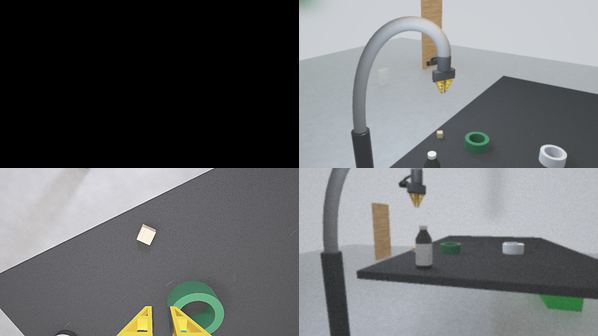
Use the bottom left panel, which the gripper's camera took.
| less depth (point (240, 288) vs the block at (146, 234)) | The block at (146, 234) |
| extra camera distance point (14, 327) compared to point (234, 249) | 0.926 m |
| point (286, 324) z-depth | 0.428 m |
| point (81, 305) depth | 0.413 m |
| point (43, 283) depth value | 0.394 m |
